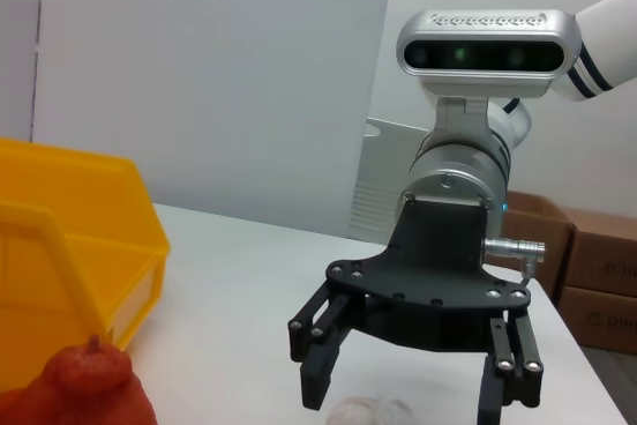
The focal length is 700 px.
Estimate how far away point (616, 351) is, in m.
2.503
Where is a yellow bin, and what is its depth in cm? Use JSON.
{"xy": [58, 225], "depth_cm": 36.7}
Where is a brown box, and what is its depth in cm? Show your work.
Location: (602, 319)
Endpoints: (594, 346), (604, 294)
Span in the image = sqrt((604 - 594)^2 + (346 - 294)^2) = 53 px
Physical span: about 19.6 cm
Depth = focal length * physical span / span in the image = 700 * 19.6 / 53 = 258.9 cm
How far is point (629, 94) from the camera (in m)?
2.703
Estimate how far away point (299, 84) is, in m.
0.839
